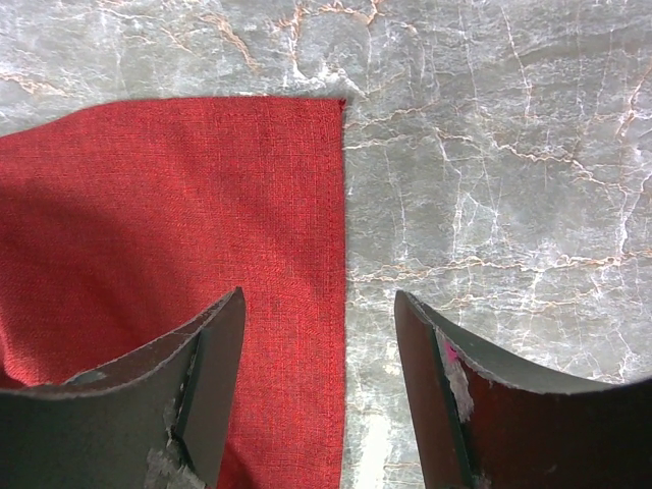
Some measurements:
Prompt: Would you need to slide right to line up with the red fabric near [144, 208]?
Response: No.

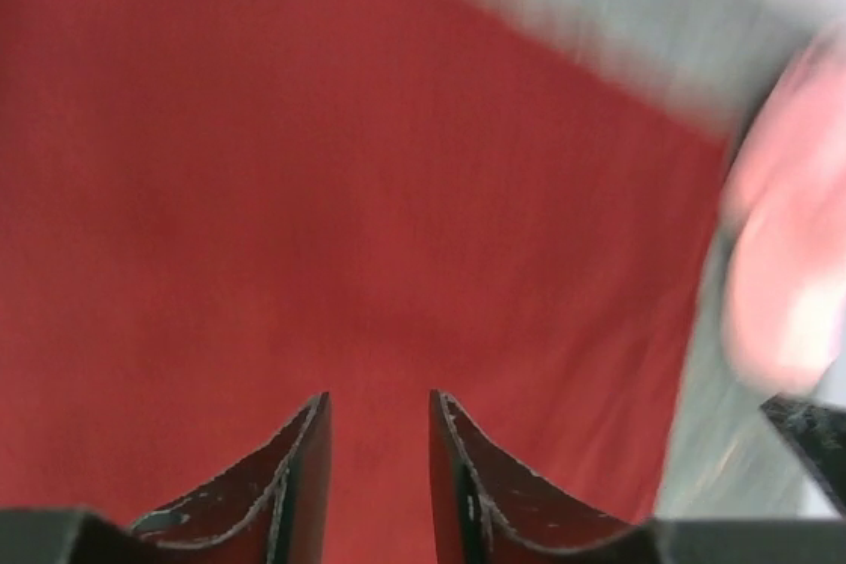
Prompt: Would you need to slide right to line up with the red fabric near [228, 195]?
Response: No.

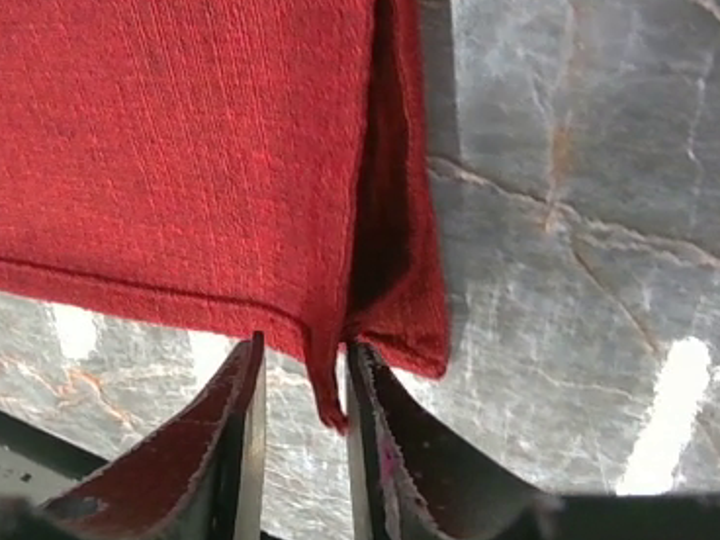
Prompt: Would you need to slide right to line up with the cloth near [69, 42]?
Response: No.

